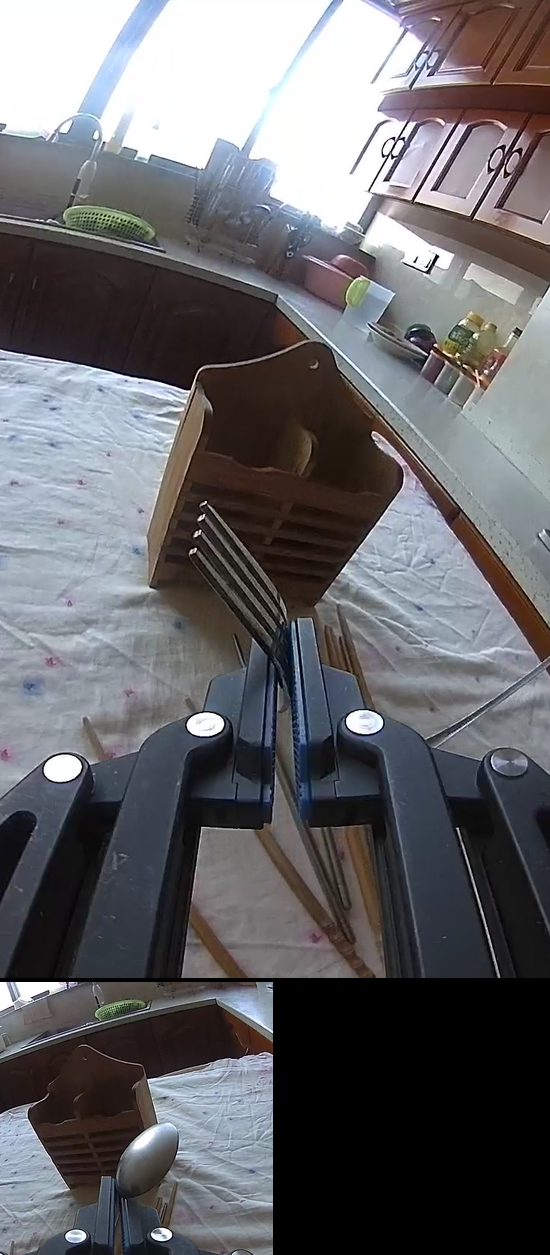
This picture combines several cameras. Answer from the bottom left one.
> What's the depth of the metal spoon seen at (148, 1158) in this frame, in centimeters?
11.2cm.
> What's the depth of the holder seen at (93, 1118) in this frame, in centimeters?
28.8cm.
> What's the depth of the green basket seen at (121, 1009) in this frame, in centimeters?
138.8cm.
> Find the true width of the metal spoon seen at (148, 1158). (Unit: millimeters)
21mm.
